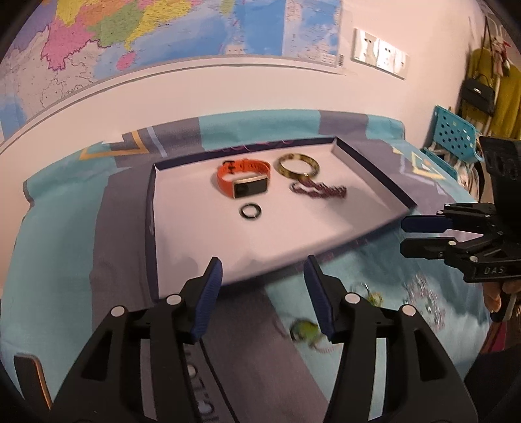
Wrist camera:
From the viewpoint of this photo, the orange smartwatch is 23 cm away.
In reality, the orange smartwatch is 6 cm wide.
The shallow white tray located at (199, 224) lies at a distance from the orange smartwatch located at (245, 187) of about 7 cm.
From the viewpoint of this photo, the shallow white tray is 20 cm away.
